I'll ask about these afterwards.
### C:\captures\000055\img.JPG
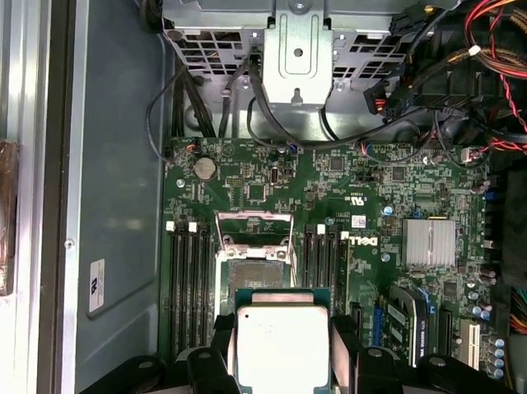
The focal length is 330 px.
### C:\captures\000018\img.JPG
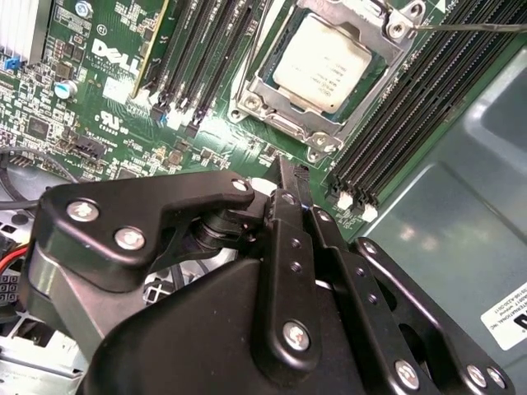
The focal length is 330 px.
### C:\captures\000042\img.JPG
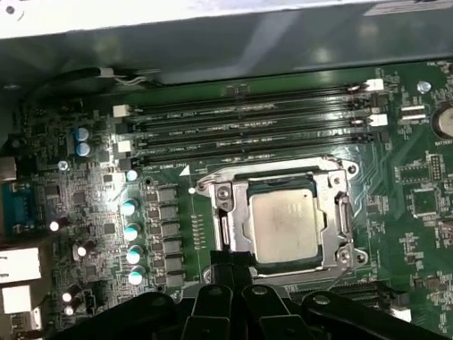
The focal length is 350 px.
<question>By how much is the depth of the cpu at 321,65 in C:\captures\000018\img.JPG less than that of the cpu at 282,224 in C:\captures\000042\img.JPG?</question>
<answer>3.8 cm</answer>
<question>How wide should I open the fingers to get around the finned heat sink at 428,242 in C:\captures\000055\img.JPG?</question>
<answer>4.6 cm</answer>
